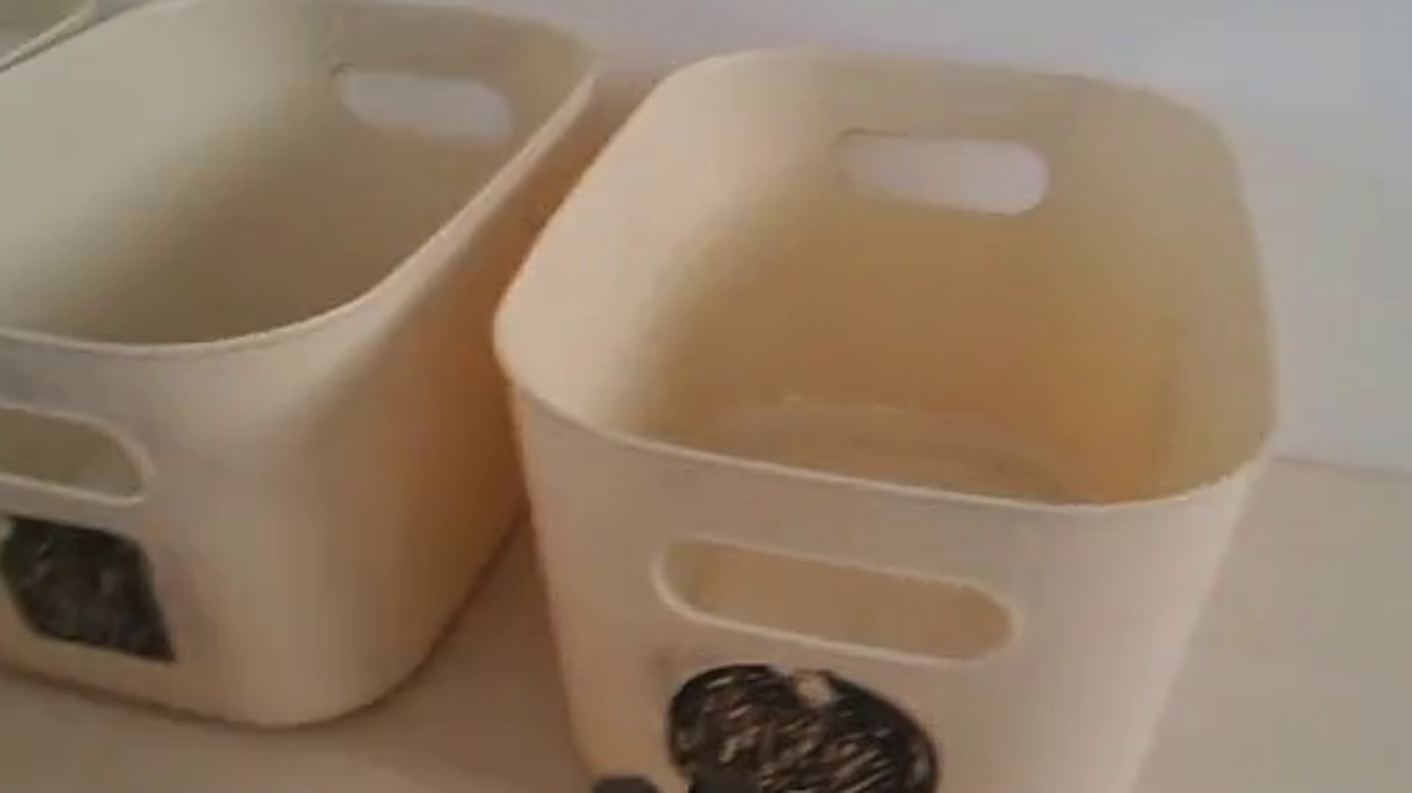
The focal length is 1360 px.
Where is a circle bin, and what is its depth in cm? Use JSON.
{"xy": [896, 440], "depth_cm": 52.1}
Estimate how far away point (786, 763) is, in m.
0.340
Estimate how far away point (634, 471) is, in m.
0.286
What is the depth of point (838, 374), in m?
0.529
